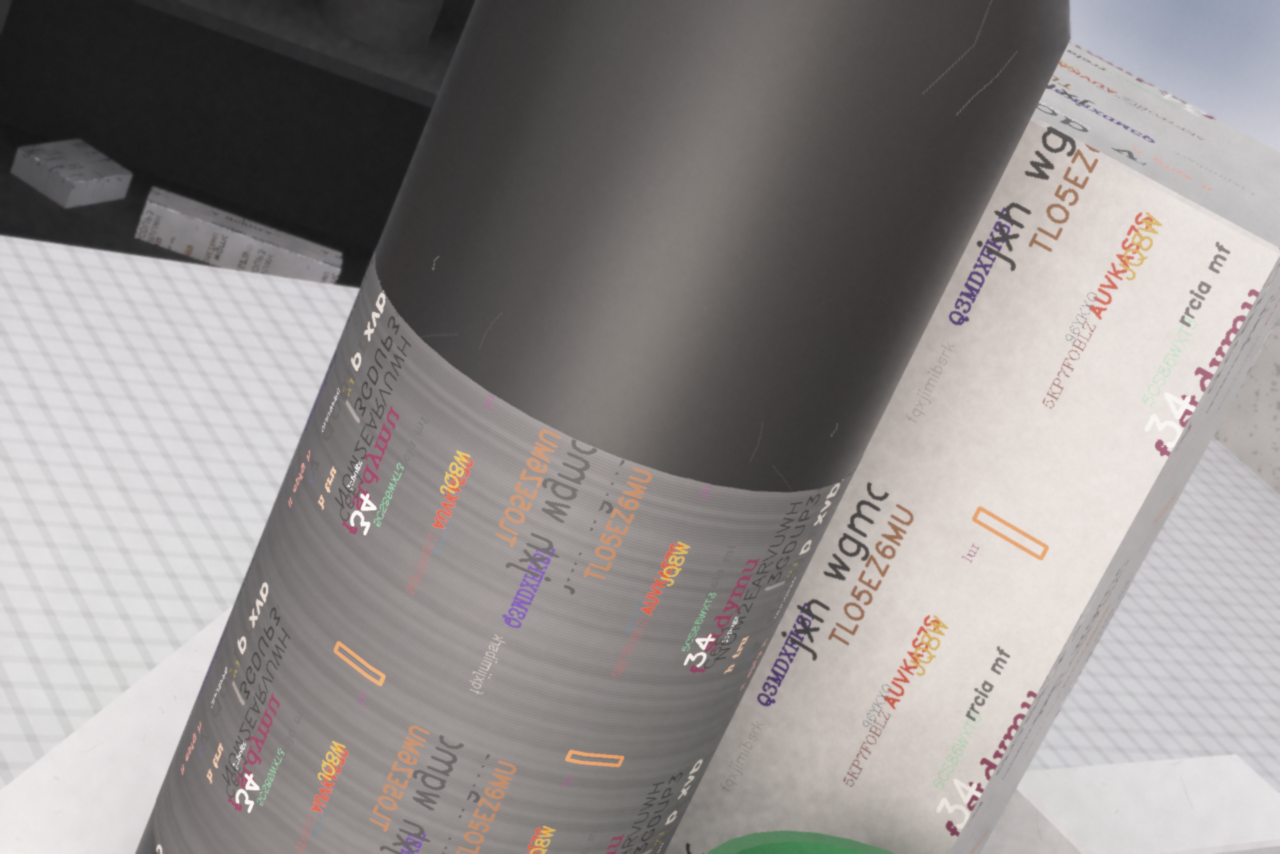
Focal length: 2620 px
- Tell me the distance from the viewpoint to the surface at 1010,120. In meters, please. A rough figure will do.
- 0.39 m.
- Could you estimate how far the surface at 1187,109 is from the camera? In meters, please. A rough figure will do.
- 0.51 m.
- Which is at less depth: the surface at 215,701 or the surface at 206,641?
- The surface at 215,701.
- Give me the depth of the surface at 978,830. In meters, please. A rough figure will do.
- 0.53 m.
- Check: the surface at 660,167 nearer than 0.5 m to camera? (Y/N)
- Y.
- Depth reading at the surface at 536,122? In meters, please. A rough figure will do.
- 0.39 m.
